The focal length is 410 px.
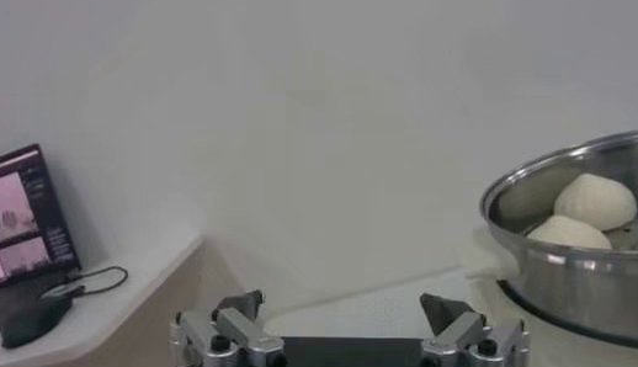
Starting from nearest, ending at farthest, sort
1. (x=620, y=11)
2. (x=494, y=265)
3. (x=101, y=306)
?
(x=494, y=265), (x=101, y=306), (x=620, y=11)

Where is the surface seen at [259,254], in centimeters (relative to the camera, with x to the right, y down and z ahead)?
(-11.6, 13.8, 78.8)

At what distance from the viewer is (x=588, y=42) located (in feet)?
2.04

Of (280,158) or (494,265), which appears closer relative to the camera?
(494,265)

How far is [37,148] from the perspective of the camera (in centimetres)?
76.8

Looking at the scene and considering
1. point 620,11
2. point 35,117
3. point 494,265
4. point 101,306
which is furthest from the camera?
point 35,117

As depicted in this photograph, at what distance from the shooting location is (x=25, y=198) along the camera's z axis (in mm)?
786

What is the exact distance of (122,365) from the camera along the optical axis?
88.2cm

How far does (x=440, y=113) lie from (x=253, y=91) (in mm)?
328

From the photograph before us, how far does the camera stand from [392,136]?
0.71 m

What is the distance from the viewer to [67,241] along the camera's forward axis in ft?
2.58

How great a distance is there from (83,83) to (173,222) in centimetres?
30.4

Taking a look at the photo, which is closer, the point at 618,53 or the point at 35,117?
the point at 618,53

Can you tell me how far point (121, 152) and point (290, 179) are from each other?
33.0 cm

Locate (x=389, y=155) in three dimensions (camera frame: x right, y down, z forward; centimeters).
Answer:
(12.5, -4.8, 71.8)

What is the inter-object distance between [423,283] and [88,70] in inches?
28.56

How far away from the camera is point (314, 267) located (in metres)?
0.78

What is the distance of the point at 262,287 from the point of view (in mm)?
801

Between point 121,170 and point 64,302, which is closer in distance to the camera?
point 64,302

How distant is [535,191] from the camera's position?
18.37 inches

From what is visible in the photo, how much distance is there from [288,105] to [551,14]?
44.1 centimetres

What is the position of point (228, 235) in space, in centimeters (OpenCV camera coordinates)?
(-17.6, 10.2, 78.9)

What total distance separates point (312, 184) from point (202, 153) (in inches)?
8.37
